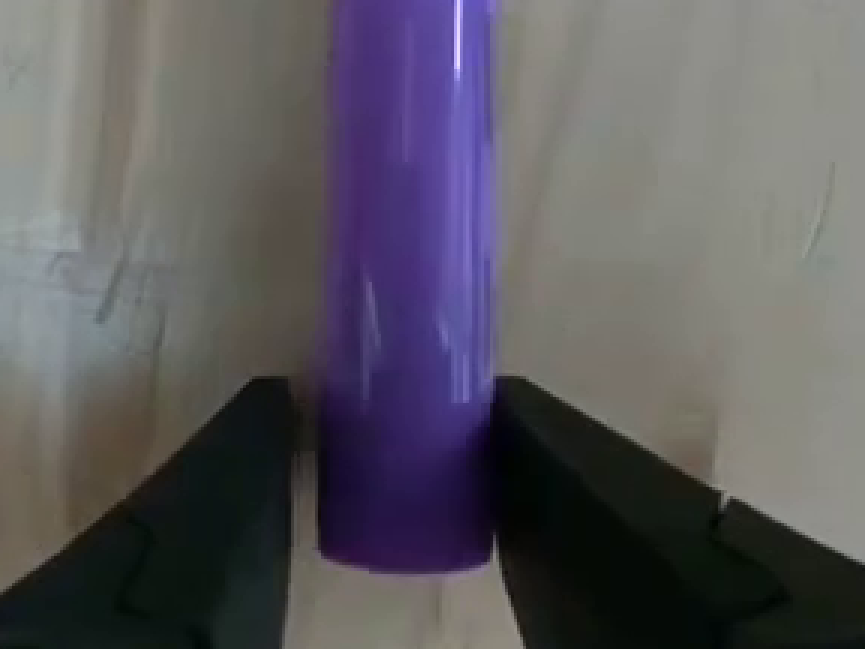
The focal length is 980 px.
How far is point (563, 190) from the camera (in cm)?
11.2
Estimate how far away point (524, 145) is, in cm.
11.2
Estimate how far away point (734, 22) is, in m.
0.113
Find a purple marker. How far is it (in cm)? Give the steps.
Location: (412, 139)
Endpoints: (332, 150), (491, 152)
Size in the image = sqrt((491 - 332)**2 + (152 - 150)**2) = 159 px
True size ~ 1.6 cm
Distance = focal length * true size / size in the image = 980 * 1.6 / 159 = 9.9 cm
